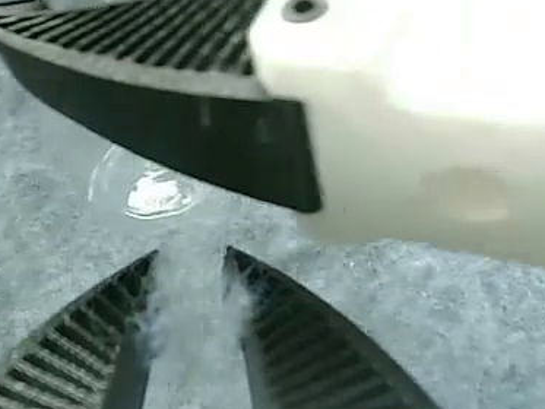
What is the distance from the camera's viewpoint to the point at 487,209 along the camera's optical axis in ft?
0.239

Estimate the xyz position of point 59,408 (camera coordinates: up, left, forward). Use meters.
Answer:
(-0.028, 0.029, 0.090)

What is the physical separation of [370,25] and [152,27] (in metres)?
0.037

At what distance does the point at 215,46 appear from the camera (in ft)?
0.277

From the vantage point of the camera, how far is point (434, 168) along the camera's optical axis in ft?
0.233

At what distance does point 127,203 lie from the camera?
0.691ft

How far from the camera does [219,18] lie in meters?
0.089

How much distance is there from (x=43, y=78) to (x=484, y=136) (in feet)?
0.214

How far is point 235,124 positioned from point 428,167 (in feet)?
0.073

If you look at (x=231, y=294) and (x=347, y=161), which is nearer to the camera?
(x=347, y=161)

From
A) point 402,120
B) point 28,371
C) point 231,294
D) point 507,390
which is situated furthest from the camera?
point 507,390

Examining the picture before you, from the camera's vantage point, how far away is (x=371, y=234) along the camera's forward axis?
8.4cm

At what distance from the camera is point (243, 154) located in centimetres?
8.1

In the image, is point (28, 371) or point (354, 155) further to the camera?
point (28, 371)

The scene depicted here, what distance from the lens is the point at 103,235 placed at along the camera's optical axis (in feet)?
0.667

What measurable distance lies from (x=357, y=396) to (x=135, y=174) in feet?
0.458

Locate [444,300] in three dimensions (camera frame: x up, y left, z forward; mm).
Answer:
(-29, -53, 213)

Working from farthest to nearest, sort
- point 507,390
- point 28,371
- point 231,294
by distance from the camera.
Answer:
point 507,390
point 231,294
point 28,371

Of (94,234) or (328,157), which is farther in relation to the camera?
(94,234)

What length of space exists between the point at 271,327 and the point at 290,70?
5.3 centimetres

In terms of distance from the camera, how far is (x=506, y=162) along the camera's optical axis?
0.067 m

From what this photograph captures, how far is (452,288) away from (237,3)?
14.9cm

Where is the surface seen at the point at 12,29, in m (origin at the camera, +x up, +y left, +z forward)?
(0.029, 0.043, 0.105)
